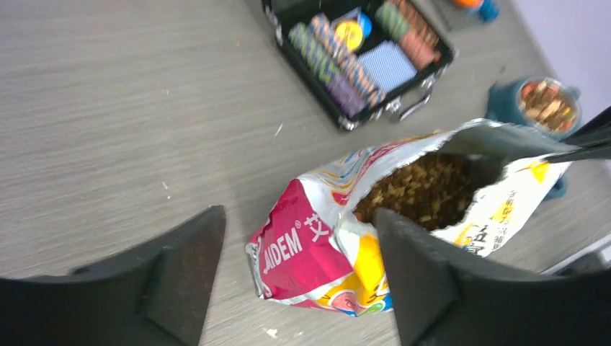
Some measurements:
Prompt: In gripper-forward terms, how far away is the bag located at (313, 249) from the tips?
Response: 41 mm forward.

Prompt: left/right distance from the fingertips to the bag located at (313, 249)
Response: It comes to 10 mm right.

